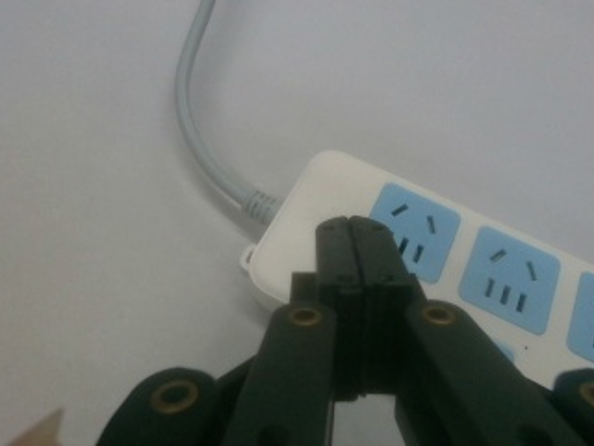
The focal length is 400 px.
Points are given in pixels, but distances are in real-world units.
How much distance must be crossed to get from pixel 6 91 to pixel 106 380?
161 mm

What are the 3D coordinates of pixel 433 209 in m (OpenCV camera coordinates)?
(0.055, -0.006, 0.161)

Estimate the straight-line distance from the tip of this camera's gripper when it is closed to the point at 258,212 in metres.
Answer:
0.066

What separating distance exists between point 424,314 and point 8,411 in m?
0.164

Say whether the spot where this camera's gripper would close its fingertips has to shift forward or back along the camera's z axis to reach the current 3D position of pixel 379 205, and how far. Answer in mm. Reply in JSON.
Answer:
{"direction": "forward", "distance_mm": 49}

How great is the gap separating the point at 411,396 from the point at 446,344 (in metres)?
0.014

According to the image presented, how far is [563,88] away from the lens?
0.230 meters

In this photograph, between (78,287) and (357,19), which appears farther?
(357,19)

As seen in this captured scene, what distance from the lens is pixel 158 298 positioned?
17.3cm

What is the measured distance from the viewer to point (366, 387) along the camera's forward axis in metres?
0.081

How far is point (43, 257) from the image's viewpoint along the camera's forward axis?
17.9 centimetres

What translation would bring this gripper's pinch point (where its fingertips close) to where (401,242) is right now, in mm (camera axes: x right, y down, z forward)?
(27, 1, 42)

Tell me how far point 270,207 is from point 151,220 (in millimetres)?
59

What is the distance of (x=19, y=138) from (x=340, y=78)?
168 mm

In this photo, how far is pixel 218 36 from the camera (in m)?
0.235

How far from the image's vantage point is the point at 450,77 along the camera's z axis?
23.0 centimetres

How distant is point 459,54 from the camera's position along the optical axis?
23.8 cm

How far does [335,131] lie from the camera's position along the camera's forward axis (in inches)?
8.33

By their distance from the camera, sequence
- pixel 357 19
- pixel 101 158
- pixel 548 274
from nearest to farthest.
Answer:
pixel 548 274 → pixel 101 158 → pixel 357 19

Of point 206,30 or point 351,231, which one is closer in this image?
point 351,231

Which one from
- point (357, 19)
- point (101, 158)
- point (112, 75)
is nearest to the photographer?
point (101, 158)

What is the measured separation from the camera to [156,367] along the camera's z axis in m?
0.162

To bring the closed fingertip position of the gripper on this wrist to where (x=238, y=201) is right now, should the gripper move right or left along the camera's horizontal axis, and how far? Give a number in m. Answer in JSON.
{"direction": "left", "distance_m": 0.038}

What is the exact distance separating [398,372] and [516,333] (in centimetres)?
8.6

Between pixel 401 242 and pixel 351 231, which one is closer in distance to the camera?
pixel 351 231

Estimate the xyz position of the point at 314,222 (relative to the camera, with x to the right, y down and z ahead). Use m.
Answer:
(0.007, 0.000, 0.158)

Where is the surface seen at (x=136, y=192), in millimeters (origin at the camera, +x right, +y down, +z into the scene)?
(-76, -14, 193)
